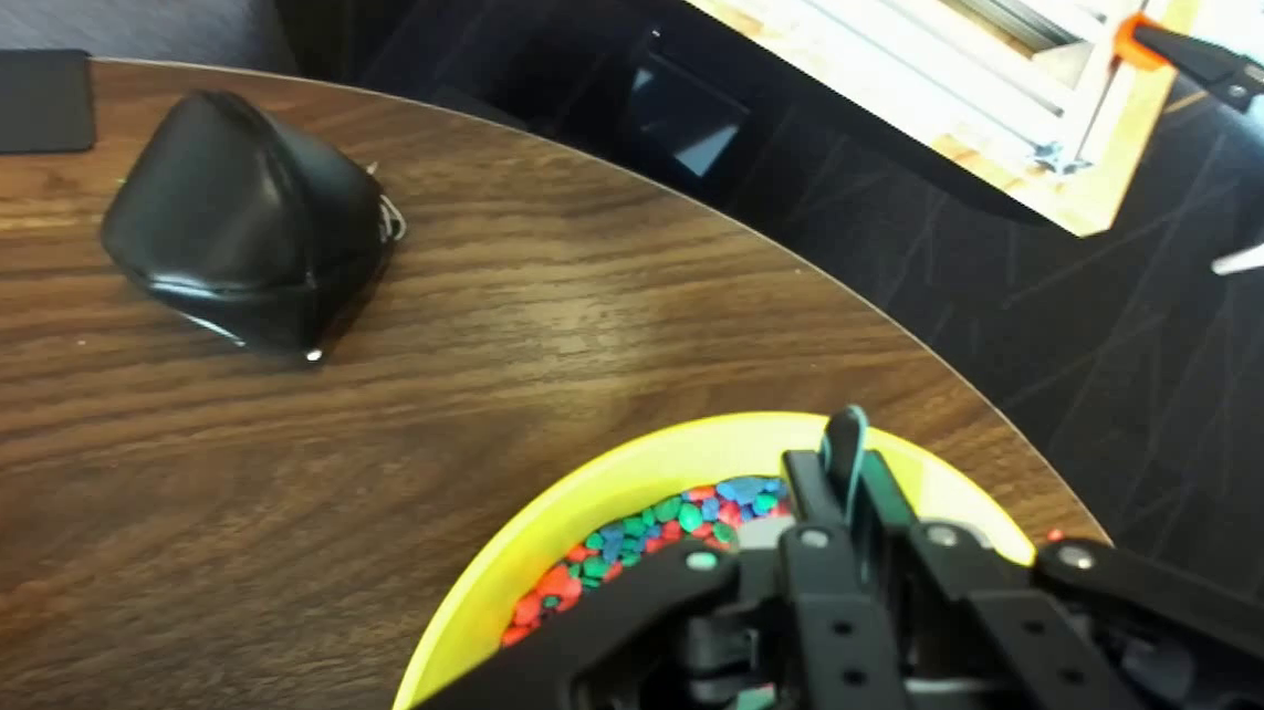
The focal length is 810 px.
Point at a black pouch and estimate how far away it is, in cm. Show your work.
Pixel: (241, 221)
Opposite edges: (199, 324), (306, 133)
Size in pixels = sqrt((306 - 199)^2 + (324 - 133)^2) = 219 px
Actual size: about 5.1 cm
Distance from the camera = focal length * actual size / size in pixels = 810 * 5.1 / 219 = 18.9 cm
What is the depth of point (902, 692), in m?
0.087
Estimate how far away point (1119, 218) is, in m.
1.542
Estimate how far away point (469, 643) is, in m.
0.187
